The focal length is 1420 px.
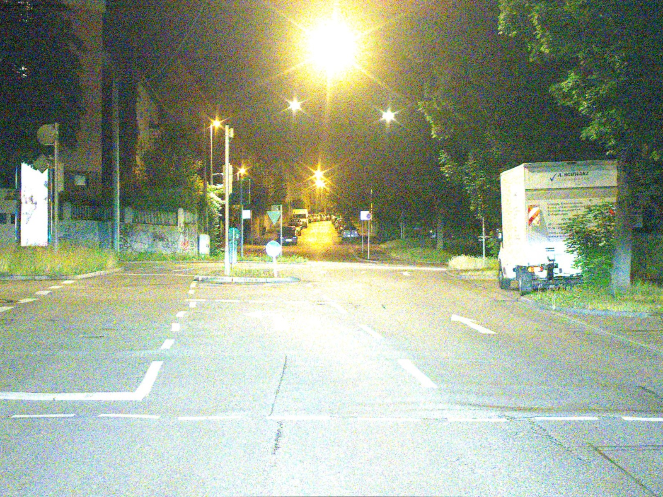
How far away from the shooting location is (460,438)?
1055 centimetres

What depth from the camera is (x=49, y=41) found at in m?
50.6

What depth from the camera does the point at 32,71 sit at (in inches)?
1970

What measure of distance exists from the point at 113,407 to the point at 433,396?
3.00m

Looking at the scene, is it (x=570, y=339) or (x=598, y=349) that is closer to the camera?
(x=598, y=349)

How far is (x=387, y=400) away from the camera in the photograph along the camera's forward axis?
1288 centimetres

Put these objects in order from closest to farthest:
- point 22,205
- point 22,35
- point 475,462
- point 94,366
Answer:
1. point 475,462
2. point 94,366
3. point 22,35
4. point 22,205

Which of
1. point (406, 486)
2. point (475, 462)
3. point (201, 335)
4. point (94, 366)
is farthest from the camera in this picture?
point (201, 335)

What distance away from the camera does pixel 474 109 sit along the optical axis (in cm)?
4501

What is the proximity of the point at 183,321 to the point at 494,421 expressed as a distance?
448 inches

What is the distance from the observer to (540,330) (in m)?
22.4

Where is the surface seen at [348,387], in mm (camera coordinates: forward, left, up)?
(13963, -167, -1360)

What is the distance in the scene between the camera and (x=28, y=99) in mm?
48698

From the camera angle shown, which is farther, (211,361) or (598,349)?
(598,349)

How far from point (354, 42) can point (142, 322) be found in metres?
27.6

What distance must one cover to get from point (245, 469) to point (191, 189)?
6662 cm

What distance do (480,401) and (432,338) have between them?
23.9ft

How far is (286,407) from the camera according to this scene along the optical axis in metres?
12.3

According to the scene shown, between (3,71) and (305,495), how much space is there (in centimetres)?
4224

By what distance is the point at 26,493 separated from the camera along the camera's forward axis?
820cm

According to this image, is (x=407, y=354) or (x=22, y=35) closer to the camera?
(x=407, y=354)

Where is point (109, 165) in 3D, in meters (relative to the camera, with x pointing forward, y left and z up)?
(73.06, 11.41, 4.21)

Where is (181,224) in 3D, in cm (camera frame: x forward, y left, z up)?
(7242, 765, 121)
